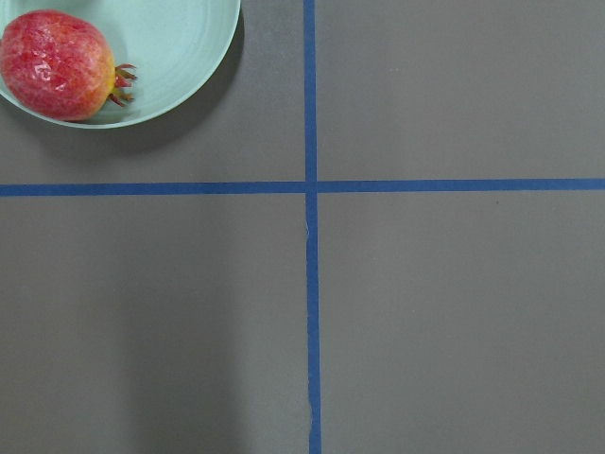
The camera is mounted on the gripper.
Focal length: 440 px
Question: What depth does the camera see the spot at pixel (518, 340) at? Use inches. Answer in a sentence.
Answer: The range from the camera to the spot at pixel (518, 340) is 15.3 in.

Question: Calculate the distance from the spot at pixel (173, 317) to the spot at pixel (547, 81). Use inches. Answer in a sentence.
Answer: The Euclidean distance from the spot at pixel (173, 317) to the spot at pixel (547, 81) measures 15.6 in.

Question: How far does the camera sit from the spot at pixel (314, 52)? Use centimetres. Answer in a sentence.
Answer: Seen from the camera, the spot at pixel (314, 52) lies at a depth of 38.6 cm.

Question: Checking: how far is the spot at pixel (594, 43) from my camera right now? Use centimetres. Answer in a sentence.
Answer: From where the picture was taken, the spot at pixel (594, 43) is about 40.1 cm away.

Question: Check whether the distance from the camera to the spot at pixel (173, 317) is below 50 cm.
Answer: Yep

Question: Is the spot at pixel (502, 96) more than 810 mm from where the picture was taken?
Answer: Nope

